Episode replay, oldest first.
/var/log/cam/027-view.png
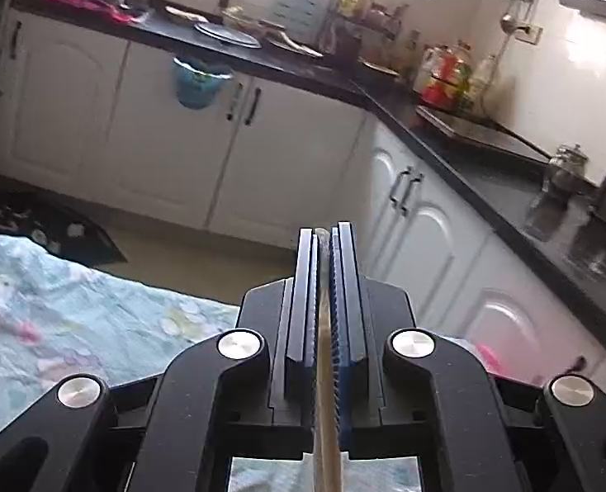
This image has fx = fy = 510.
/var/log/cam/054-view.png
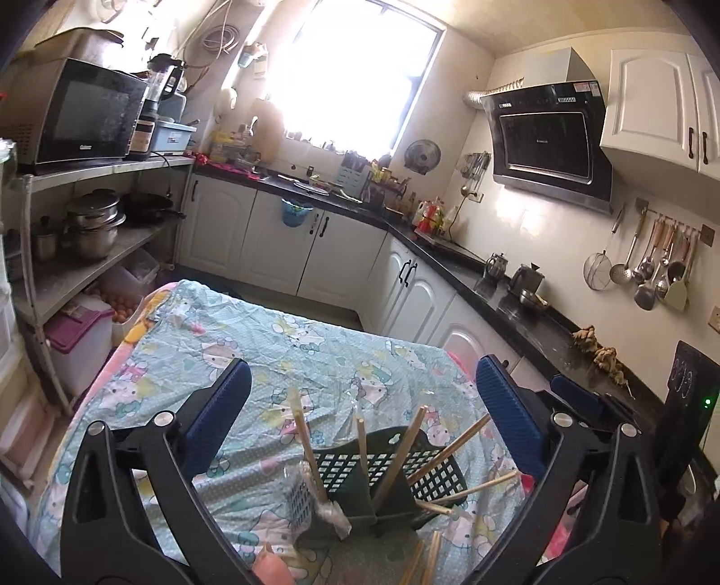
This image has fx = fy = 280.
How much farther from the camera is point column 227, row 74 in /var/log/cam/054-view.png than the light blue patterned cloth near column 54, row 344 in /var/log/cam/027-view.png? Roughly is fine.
74 centimetres
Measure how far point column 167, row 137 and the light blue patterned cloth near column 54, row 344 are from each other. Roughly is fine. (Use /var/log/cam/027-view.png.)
about 119 centimetres
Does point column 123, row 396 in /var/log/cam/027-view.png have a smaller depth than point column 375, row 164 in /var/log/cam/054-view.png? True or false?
true
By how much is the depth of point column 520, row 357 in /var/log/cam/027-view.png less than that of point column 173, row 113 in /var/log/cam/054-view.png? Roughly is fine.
18 centimetres
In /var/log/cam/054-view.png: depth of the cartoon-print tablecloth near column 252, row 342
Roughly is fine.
about 50 centimetres
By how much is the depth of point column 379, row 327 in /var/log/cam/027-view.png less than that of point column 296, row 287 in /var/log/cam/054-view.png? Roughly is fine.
165 centimetres
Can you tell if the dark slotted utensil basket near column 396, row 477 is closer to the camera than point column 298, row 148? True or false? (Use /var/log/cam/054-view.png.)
true
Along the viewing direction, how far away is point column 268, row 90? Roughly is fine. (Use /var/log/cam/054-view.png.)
about 161 centimetres
